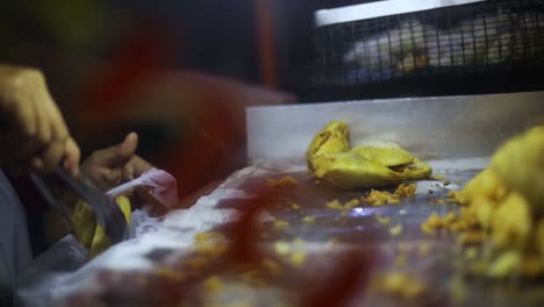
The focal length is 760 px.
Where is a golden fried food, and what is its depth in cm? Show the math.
Position in the image: (359, 161)
Edge pixels: (306, 151), (430, 173)
Apparent size = √((430 − 306)² + (173 − 151)²) = 126 px
Real size ≈ 18.0 cm
Depth = focal length × real size ÷ apparent size = 760 × 18.0 ÷ 126 = 108.6 cm
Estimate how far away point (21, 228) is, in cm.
99.6
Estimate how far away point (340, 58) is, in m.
1.251
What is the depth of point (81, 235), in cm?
87.6
